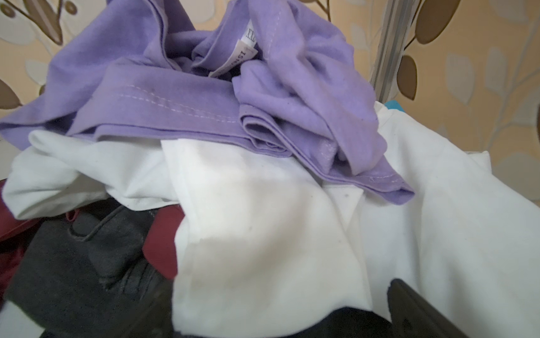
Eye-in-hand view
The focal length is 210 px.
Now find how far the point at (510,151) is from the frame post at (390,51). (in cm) A string stretched from the frame post at (390,51) to the point at (510,151) would measure 26.5 cm.
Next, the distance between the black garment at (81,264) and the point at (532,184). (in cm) The distance of the black garment at (81,264) from the point at (532,184) is about 45.6 cm.
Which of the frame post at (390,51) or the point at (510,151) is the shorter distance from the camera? Of the frame post at (390,51) and the point at (510,151), the shallower in depth is the point at (510,151).
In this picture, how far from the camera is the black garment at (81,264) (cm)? As far as I can tell, the black garment at (81,264) is 17.4 cm from the camera.
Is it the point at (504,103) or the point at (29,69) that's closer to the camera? In the depth comparison of the point at (504,103) and the point at (29,69), the closer one is the point at (504,103).
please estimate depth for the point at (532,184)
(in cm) The scene depth at the point at (532,184) is 22.8 cm.
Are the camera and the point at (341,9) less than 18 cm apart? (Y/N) N
